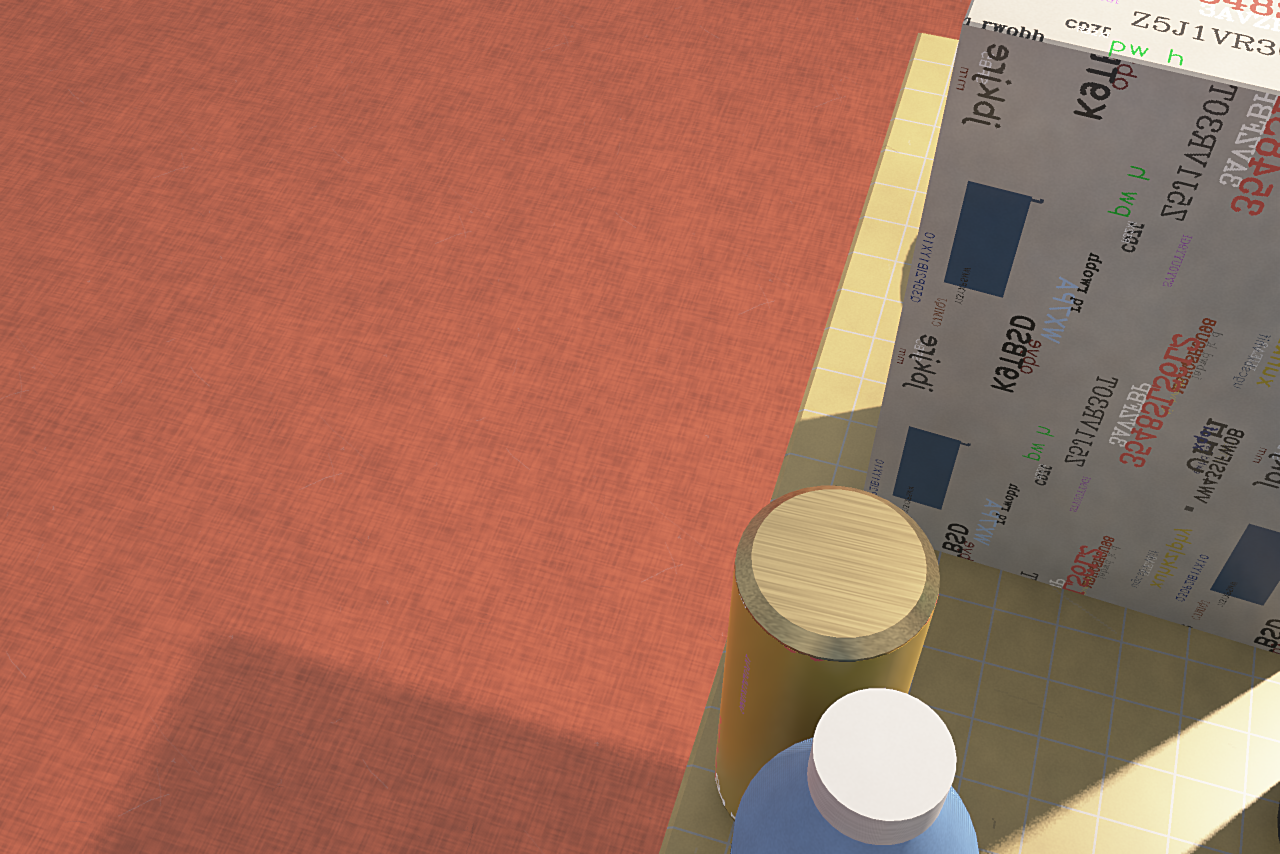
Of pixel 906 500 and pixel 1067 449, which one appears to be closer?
pixel 1067 449

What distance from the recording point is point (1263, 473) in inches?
17.73

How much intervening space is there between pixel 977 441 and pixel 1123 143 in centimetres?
13.4

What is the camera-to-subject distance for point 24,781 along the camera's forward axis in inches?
54.83

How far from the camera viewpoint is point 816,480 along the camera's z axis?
0.56 metres

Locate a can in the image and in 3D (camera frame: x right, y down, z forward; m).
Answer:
(817, 620), at (0.044, 0.048, 0.371)

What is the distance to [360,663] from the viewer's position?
146.8cm

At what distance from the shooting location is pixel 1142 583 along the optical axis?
1.681 feet

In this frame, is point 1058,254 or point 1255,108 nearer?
point 1255,108

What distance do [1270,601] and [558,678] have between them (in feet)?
3.36

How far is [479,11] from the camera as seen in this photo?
2.10m

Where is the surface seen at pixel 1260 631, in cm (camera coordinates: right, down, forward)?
(21.3, 7.0, 50.9)

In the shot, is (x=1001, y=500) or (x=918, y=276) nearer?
(x=918, y=276)

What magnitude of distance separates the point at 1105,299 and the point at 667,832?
215 millimetres

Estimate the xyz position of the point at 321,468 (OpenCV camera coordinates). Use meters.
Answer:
(-0.347, 0.045, 1.613)

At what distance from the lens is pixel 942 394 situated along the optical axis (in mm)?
475

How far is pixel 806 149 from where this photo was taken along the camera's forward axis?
1.92 m

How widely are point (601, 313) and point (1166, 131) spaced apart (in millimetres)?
1392
